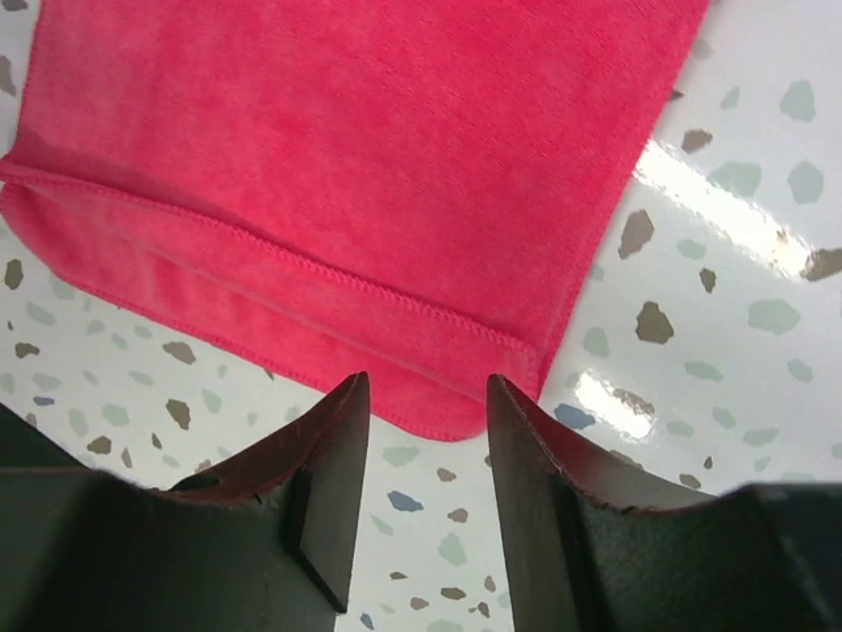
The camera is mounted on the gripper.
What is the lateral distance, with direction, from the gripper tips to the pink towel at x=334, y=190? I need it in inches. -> 1.7 in to the left
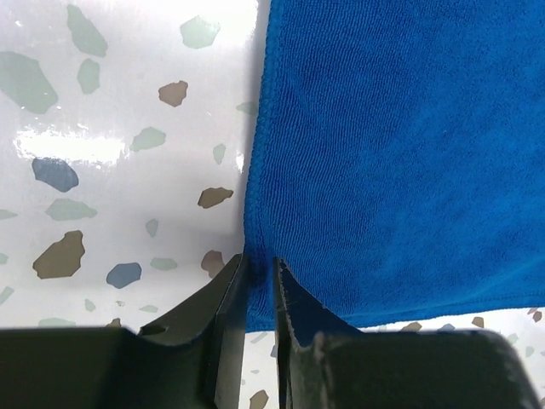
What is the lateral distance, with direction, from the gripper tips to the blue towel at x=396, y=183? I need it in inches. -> 2.6 in to the right
